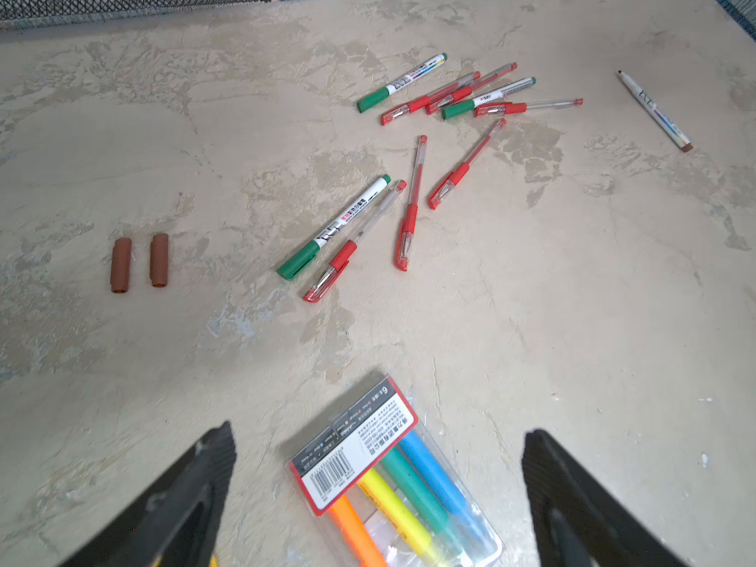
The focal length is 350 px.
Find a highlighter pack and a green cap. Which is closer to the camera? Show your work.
Highlighter pack: pixel (399, 514), depth ≈ 24.2 cm
Green cap: pixel (301, 258), depth ≈ 30.7 cm
Compare the depths: 24.2 < 30.7
Answer: highlighter pack
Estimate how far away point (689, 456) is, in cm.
30.1
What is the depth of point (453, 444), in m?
0.28
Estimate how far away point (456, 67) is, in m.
0.44
